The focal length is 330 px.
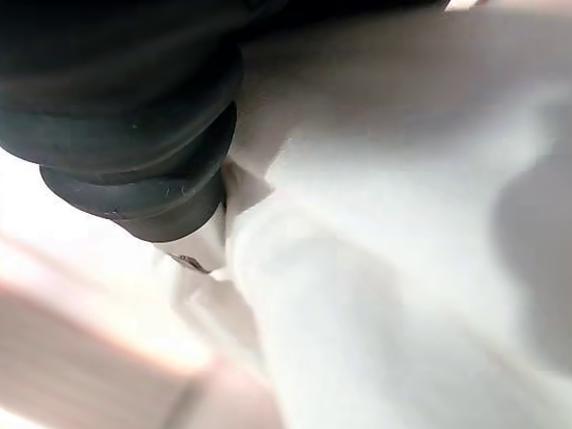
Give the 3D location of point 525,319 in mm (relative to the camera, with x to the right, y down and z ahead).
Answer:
(60, 27, 88)

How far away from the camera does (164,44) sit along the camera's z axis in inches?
2.51

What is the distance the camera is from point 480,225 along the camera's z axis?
93mm

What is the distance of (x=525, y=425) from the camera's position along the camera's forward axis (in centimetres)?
8.5

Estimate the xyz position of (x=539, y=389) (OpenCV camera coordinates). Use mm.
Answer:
(65, 45, 87)

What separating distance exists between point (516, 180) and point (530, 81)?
0.03 metres

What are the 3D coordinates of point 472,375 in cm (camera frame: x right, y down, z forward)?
(5.0, 4.3, 9.0)

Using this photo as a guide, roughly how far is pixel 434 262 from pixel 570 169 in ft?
0.13

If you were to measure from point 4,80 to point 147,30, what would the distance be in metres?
0.03

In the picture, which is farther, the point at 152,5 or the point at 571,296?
the point at 571,296

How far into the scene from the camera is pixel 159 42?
2.47 inches

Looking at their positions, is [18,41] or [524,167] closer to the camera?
[18,41]

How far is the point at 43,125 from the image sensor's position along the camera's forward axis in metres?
0.07

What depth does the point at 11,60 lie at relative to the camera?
2.12 inches

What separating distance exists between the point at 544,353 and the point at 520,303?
0.01m

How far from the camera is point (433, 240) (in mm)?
94

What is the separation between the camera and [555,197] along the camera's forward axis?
3.52 inches

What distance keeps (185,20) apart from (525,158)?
3.56 inches

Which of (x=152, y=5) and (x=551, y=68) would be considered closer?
(x=152, y=5)

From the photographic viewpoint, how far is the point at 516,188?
9.3cm

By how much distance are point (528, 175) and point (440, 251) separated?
0.095 ft
